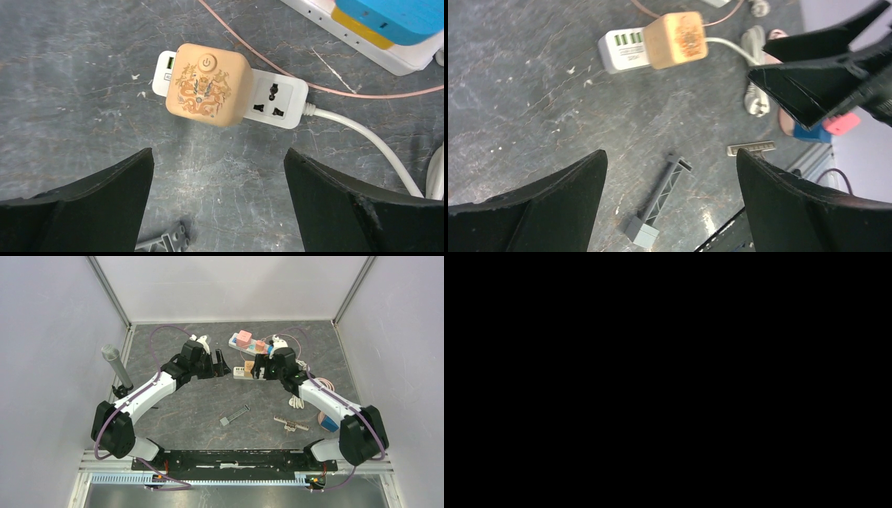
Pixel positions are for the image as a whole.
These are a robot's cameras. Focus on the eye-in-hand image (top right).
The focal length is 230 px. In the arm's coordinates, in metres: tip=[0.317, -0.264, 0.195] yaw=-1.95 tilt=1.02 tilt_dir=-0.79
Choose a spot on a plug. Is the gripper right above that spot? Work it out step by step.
Plug: at (679, 39)
Spot straight below the gripper: (597, 142)
Offset right in the image ≈ 0.068 m
Offset up in the image ≈ 0.120 m
Image right, in the arm's axes = (cos(yaw), sin(yaw)) = (cos(-1.95), sin(-1.95)) = (-0.370, -0.929)
Image up, in the arm's axes = (-sin(yaw), cos(yaw)) = (0.929, -0.370)
Move = offset right * image right + offset up * image up = 0.068 * (-0.370, -0.929) + 0.120 * (0.929, -0.370) = (0.086, -0.108) m
Goal = tip + move = (0.317, -0.264) + (0.086, -0.108) = (0.403, -0.372) m
Distance to move = sqrt(0.086^2 + (-0.108)^2) = 0.138 m
Lined up (within 0.02 m)? 0.138 >= 0.02, so no
